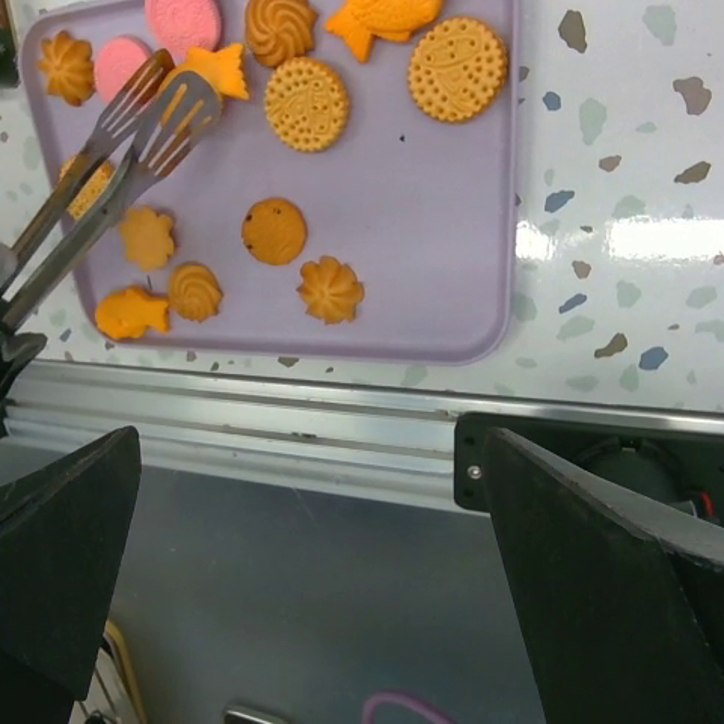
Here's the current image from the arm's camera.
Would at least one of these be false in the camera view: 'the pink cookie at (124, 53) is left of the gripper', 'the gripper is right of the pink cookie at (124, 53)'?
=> No
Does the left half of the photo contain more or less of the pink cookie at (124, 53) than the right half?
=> More
